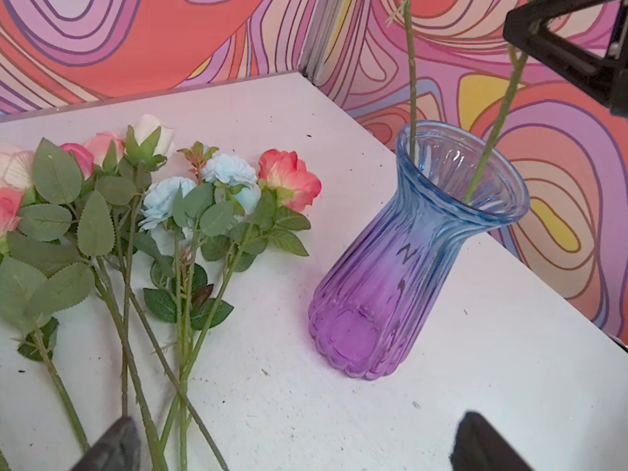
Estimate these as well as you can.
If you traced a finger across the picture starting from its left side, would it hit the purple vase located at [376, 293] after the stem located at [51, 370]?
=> yes
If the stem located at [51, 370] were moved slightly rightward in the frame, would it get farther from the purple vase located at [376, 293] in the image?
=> no
